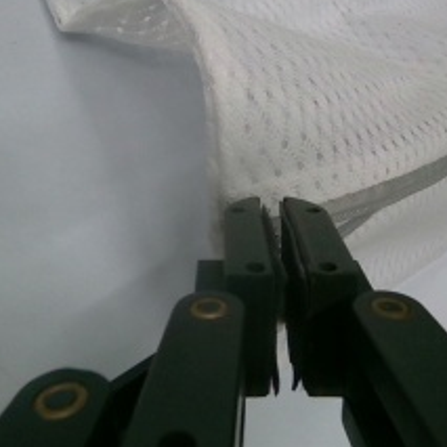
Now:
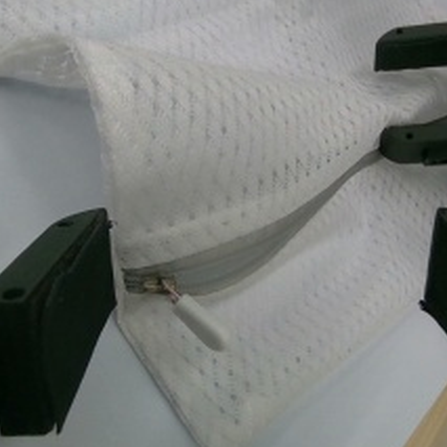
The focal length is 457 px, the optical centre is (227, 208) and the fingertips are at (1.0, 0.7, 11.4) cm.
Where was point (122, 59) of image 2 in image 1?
[220, 18]
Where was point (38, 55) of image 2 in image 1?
[122, 10]
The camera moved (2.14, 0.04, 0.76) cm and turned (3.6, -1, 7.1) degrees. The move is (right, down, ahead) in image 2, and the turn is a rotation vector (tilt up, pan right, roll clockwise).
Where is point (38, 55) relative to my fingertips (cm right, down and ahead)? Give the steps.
In image 1: (122, 10)
Lens distortion: small
Without the rotation = (122, 10) rotated by (-3.6, 1, -7.1) degrees = (112, 57)
Shift in x = 112 − 38 = 74 px
Pixels from centre = 112 − 227 = -115 px
Depth = (focal length × move right − pixels from centre × move ahead) ÷ shift = (457 × 2.14 − (-115) × 0.76) ÷ 74 = (977.98 − (-87.4)) ÷ 74 = 1065.38 ÷ 74 = 14.4 cm
Right of the camera = (x − centre x) × depth ÷ focal length = (38 − 227) × 14.4 ÷ 457 = -6.0 cm
Down from the camera = (y − centre y) × depth ÷ focal length = (55 − 208) × 14.4 ÷ 457 = -4.8 cm
From the fingertips = (right, down, depth) − fingertips = (-6.0, -4.8, 14.4) − (1.0, 0.7, 11.4) = (-7.0, -5.5, 3.0) cm
Between the fingers? no
